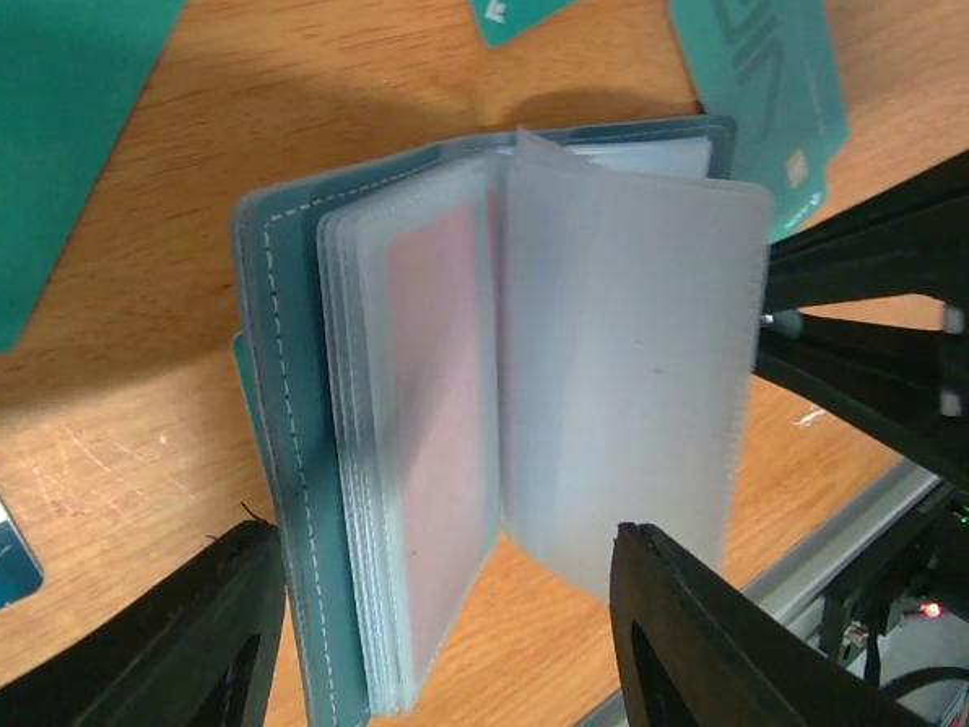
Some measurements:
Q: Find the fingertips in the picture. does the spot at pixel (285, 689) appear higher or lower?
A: Lower.
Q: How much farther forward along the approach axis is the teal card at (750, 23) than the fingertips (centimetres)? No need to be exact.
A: 12cm.
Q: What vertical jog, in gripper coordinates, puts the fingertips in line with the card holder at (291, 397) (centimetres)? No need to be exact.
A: Up 2cm.
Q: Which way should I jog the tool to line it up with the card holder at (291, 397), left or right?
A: Left.
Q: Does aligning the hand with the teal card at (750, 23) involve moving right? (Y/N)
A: Y.
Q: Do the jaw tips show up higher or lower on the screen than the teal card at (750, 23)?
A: Lower.
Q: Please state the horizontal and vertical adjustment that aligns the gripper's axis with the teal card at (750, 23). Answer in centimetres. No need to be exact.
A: Right 8cm and up 7cm.
